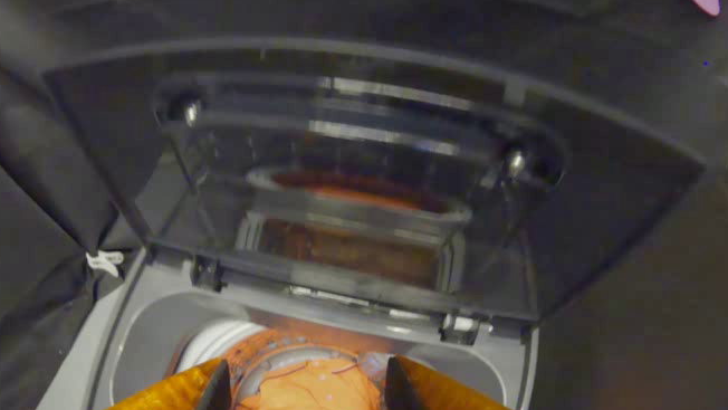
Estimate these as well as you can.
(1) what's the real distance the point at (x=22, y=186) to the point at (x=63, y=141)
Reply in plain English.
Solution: About 182 mm, straight-line.
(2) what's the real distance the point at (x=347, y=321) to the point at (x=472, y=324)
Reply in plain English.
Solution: About 105 mm, straight-line.
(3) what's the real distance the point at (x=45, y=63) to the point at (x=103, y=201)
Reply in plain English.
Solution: About 512 mm, straight-line.
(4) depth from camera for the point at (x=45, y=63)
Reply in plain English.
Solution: Somewhere near 404 mm.
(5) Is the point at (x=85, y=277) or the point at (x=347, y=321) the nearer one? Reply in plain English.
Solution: That's the point at (x=347, y=321).
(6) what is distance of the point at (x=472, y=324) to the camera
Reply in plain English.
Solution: 270 mm from the camera.
